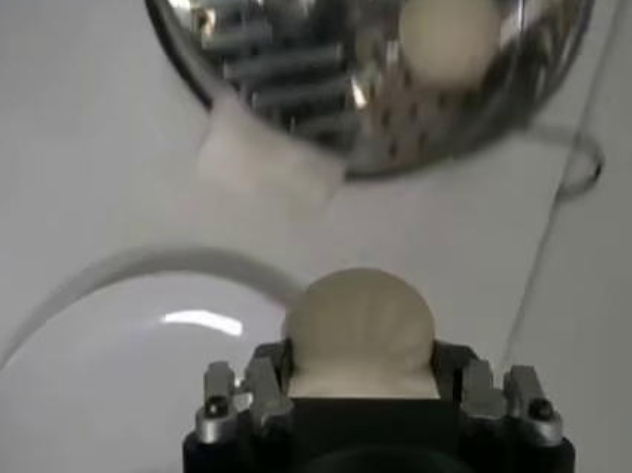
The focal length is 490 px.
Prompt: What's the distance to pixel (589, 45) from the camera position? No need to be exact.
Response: 571 mm

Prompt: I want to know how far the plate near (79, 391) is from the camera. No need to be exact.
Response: 439 mm

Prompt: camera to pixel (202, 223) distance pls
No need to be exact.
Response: 467 mm

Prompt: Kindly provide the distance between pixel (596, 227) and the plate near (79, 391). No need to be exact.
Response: 578 mm

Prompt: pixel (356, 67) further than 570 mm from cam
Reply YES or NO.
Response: NO

